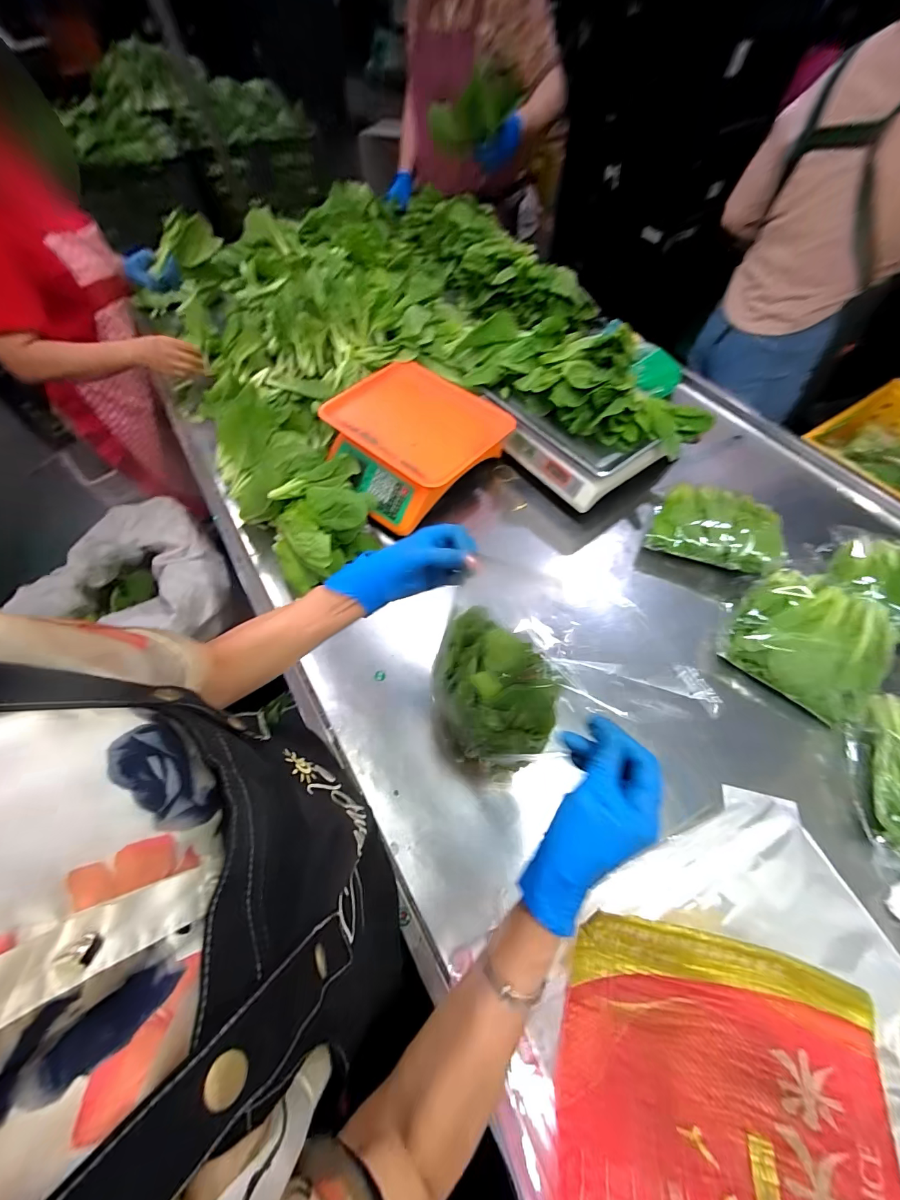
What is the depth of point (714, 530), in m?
0.661
